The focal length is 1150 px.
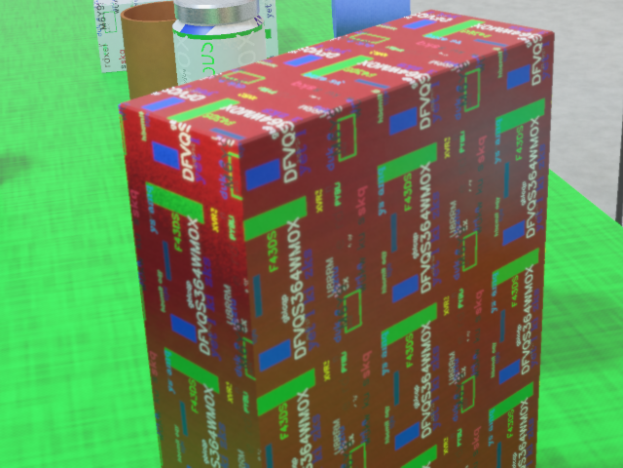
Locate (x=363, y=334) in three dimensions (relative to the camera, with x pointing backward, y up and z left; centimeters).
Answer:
(-39.8, -3.5, -1.8)

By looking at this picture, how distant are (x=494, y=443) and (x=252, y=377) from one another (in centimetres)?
15.2

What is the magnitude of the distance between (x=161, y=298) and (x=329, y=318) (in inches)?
2.30

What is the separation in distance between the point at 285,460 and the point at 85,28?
3.463 ft

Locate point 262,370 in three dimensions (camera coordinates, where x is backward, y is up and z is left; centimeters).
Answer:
(-36.7, -4.4, 1.6)

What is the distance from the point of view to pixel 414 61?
1.312ft

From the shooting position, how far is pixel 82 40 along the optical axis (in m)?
1.31

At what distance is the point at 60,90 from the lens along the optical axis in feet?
3.73

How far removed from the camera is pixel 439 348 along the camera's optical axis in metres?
0.43

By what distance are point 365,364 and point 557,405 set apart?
21.9 cm

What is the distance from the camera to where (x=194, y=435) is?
0.41 m

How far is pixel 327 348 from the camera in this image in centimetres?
38.6

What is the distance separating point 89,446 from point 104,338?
0.359 ft

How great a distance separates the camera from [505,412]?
1.569ft

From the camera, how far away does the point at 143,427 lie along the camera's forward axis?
58.7 cm

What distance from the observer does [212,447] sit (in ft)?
1.31

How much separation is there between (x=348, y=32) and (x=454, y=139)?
590mm

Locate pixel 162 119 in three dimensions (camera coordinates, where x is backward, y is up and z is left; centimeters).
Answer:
(-35.8, 3.6, 4.7)
